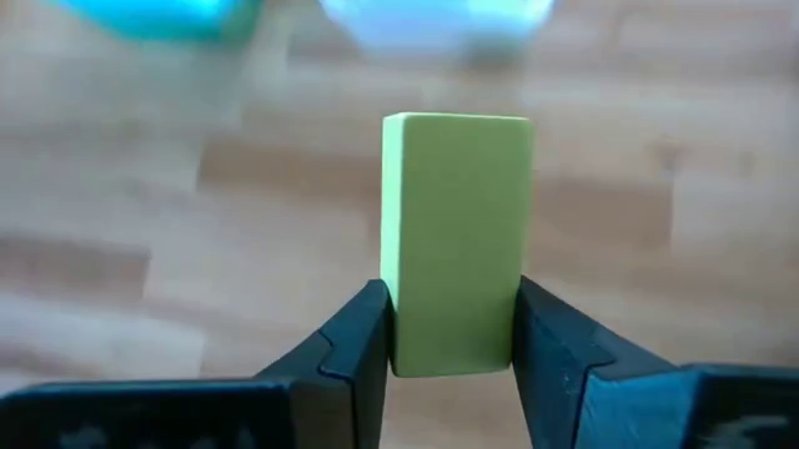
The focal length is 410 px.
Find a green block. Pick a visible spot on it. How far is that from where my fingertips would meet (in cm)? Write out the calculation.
Where the fingertips would meet: at (447, 295), depth ~ 10.9 cm
Green block: at (456, 156), depth ~ 8.3 cm
Forward = object depth - fingertip depth = 8.3 - 10.9 = -2.6 cm
Right of the fingertips ~ -0.1 cm
Down from the fingertips ~ -3.3 cm
Total distance = sqrt(forward**2 + right**2 + down**2) = sqrt((-2.6)**2 + (-0.1)**2 + (-3.3)**2) = 4.2 cm
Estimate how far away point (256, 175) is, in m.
0.259
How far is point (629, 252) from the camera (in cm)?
22.1
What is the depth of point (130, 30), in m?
0.284
